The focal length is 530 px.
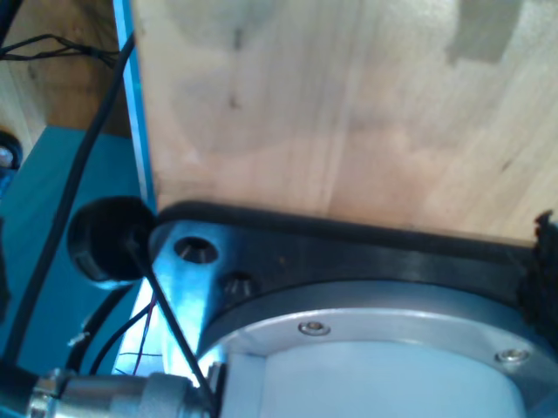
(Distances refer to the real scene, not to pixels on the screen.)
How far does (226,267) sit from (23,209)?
1.088 meters

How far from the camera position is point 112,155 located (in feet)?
3.888

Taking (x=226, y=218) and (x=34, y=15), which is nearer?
(x=226, y=218)

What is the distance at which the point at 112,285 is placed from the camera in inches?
5.76

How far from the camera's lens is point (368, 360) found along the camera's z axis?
137 millimetres

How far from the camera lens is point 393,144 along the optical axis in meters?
0.113

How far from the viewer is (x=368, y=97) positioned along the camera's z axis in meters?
0.104

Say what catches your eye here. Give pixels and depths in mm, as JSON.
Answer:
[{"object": "black base plate", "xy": [350, 248], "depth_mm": 132}, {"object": "metal flange", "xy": [366, 325], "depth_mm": 139}, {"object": "dark scrap", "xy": [546, 261], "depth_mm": 126}]

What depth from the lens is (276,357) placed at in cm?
14.9

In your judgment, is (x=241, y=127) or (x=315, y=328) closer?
(x=241, y=127)

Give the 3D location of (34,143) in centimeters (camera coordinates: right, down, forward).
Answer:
(-56.0, -16.0, 123.7)

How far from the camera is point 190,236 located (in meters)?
0.135

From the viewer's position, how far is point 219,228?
131 mm

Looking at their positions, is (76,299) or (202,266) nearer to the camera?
(202,266)

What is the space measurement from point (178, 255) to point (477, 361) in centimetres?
8.5

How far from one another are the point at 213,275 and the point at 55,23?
1.013 m

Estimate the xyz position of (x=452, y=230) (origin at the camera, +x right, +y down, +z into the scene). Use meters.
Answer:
(0.043, 0.004, 0.131)

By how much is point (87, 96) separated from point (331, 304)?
1.098m
